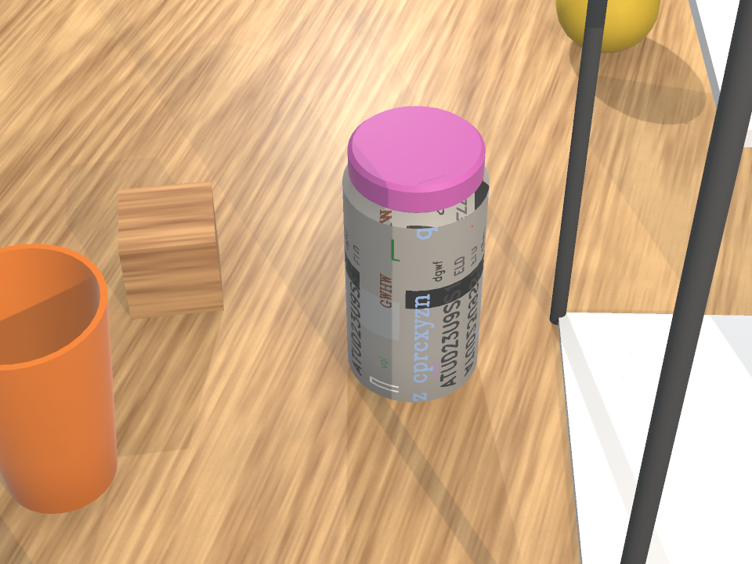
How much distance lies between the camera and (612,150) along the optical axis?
0.800 m

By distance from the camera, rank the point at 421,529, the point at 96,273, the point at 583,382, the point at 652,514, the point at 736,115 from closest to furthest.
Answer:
the point at 736,115
the point at 652,514
the point at 96,273
the point at 421,529
the point at 583,382

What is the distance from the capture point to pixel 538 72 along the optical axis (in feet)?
2.820

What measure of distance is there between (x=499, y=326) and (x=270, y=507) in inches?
6.39

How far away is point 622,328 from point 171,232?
23.7cm

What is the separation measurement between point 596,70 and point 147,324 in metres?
0.271

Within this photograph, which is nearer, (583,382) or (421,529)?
(421,529)

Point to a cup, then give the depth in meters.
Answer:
[57,387], 0.543 meters

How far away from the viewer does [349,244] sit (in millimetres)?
603

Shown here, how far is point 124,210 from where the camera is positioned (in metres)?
0.689

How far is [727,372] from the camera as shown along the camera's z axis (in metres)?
0.663

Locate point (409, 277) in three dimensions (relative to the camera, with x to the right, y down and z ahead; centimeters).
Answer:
(1.5, -0.2, 59.1)

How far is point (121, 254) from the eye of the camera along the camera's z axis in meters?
0.668

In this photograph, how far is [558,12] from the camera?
861 mm

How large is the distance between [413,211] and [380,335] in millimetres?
79

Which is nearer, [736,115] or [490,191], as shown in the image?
[736,115]

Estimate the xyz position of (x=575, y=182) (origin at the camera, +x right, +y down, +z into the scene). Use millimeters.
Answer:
(94, -47, 628)

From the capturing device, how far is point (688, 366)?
379 mm
